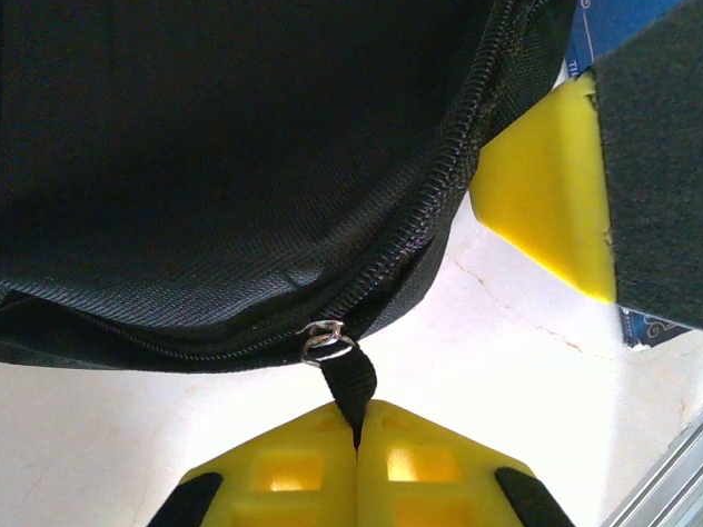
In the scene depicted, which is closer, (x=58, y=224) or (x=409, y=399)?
(x=58, y=224)

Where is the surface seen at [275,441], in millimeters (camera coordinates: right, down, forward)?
(-13, 30, 73)

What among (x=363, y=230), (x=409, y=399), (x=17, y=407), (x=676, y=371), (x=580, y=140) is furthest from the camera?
(x=676, y=371)

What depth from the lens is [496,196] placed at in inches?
3.47

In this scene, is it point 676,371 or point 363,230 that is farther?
point 676,371

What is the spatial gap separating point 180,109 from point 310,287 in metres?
0.08

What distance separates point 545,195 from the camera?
0.07 metres

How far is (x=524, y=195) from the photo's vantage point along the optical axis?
80 millimetres

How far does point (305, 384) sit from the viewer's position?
21.5 centimetres

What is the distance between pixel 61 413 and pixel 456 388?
19.0cm

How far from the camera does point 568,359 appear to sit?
9.93 inches

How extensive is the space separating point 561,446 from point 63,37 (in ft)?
1.03

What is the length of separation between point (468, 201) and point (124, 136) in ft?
0.50

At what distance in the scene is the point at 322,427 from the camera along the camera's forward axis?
0.259ft

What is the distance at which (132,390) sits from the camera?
195mm

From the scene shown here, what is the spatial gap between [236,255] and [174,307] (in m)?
0.02

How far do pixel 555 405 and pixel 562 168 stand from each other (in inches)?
9.06

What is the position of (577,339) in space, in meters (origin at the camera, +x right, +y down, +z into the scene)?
(0.131, 0.044, 0.251)

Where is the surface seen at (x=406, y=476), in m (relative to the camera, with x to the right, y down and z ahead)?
(0.009, 0.035, 0.073)

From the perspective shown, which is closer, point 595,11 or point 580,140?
point 580,140

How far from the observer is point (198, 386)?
0.663 ft

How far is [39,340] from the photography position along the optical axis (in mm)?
141

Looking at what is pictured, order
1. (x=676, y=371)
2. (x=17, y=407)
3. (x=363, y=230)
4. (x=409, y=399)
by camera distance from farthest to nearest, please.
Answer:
1. (x=676, y=371)
2. (x=409, y=399)
3. (x=17, y=407)
4. (x=363, y=230)
